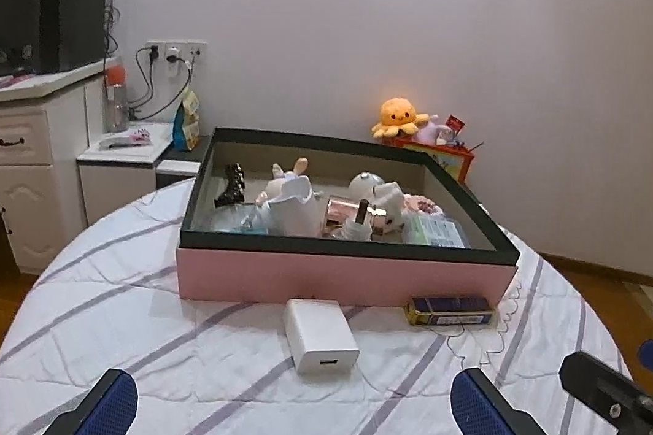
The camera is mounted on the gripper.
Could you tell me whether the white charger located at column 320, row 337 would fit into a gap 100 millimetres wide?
yep
